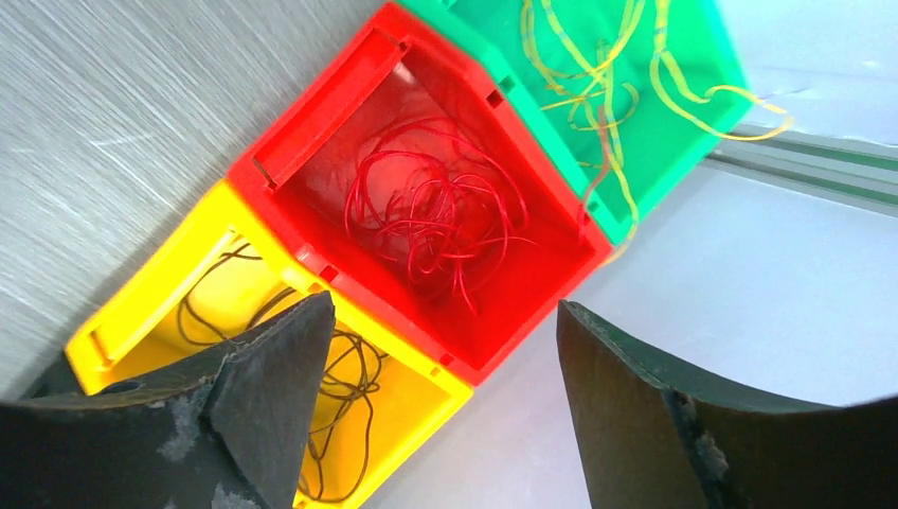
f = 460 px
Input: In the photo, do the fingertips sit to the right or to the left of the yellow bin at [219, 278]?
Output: right
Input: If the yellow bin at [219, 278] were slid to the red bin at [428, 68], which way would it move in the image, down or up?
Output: up
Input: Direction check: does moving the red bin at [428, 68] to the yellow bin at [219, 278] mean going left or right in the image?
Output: left
